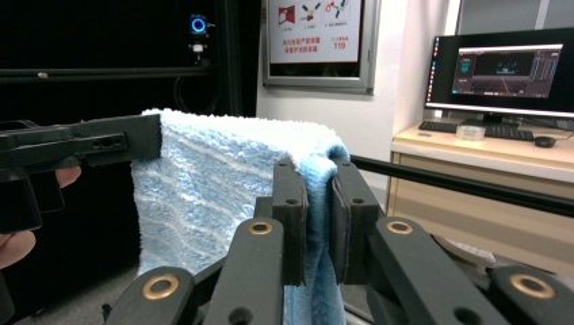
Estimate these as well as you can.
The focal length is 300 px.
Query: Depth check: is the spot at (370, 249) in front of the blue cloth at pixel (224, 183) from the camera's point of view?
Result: yes
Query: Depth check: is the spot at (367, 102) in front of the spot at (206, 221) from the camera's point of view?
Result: no
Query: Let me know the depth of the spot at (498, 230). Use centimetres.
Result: approx. 113.4 cm
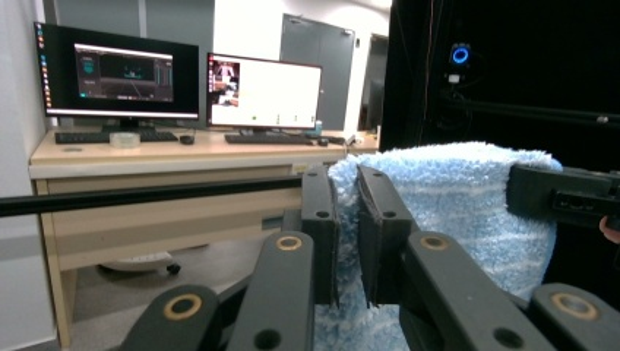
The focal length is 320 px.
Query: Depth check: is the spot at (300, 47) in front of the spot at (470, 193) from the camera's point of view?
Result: no
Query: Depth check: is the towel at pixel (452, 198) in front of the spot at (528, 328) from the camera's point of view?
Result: no
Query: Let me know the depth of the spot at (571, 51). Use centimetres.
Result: approx. 102.4 cm
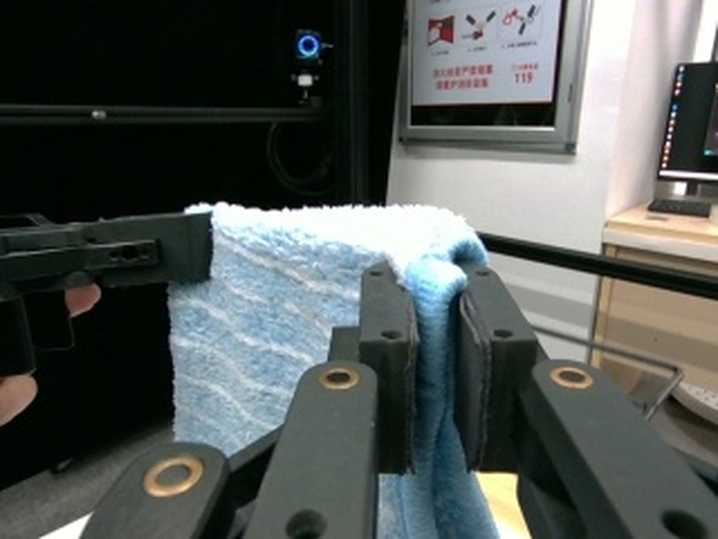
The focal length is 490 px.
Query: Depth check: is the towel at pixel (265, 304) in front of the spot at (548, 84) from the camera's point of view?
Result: yes
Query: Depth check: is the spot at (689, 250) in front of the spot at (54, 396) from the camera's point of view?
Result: yes
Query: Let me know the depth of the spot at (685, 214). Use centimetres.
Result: approx. 132.7 cm
